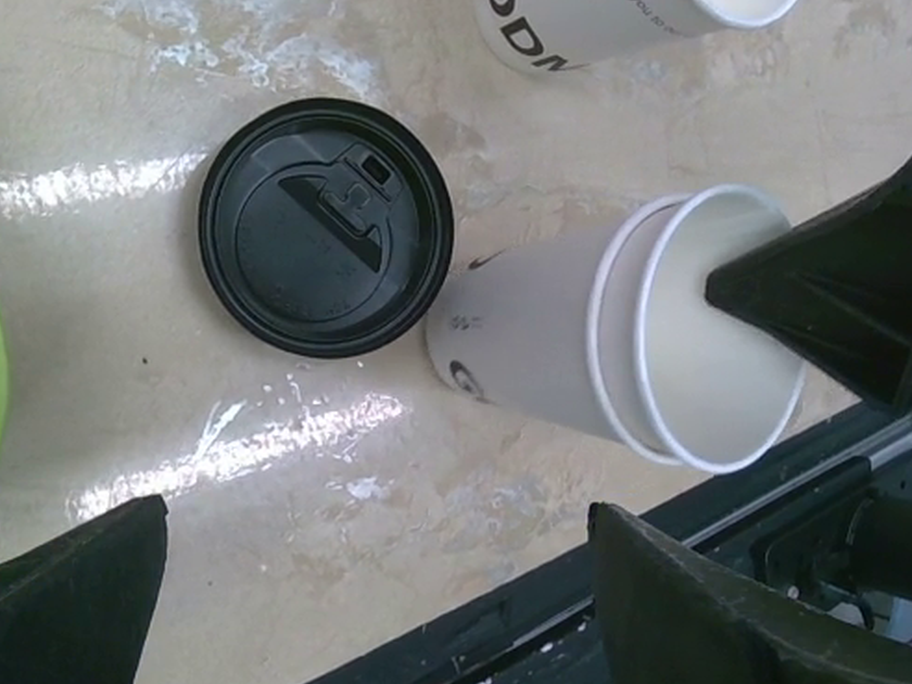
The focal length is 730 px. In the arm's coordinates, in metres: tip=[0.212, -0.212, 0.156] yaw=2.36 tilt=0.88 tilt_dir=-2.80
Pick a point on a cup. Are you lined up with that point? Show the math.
Cup: pixel (560, 8)
Where the gripper would land if it went straight down: (210, 433)
Error right in the picture ≈ 0.117 m
Error up in the picture ≈ 0.161 m
Picture right, in the arm's axes = (cos(yaw), sin(yaw)) = (cos(2.36), sin(2.36)) = (-0.710, 0.704)
Picture up, in the arm's axes = (-sin(yaw), cos(yaw)) = (-0.704, -0.710)
Move = error right * picture right + error up * picture up = 0.117 * (-0.710, 0.704) + 0.161 * (-0.704, -0.710) = (-0.196, -0.032) m
New position = tip + move = (0.212, -0.212) + (-0.196, -0.032) = (0.016, -0.244) m
Length of the move = sqrt((-0.196)^2 + (-0.032)^2) = 0.199 m
Lined up (within 0.02 m)? 0.199 >= 0.02, so no
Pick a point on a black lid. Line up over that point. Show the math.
Black lid: pixel (325, 204)
Where the gripper would land if it went straight down: (210, 433)
Error right in the picture ≈ 0.039 m
Error up in the picture ≈ 0.087 m
Picture right, in the arm's axes = (cos(yaw), sin(yaw)) = (cos(2.36), sin(2.36)) = (-0.710, 0.704)
Picture up, in the arm's axes = (-sin(yaw), cos(yaw)) = (-0.704, -0.710)
Move = error right * picture right + error up * picture up = 0.039 * (-0.710, 0.704) + 0.087 * (-0.704, -0.710) = (-0.089, -0.034) m
New position = tip + move = (0.212, -0.212) + (-0.089, -0.034) = (0.123, -0.246) m
Length of the move = sqrt((-0.089)^2 + (-0.034)^2) = 0.095 m
Lined up before the move (within 0.02 m)? 0.095 >= 0.02, so no
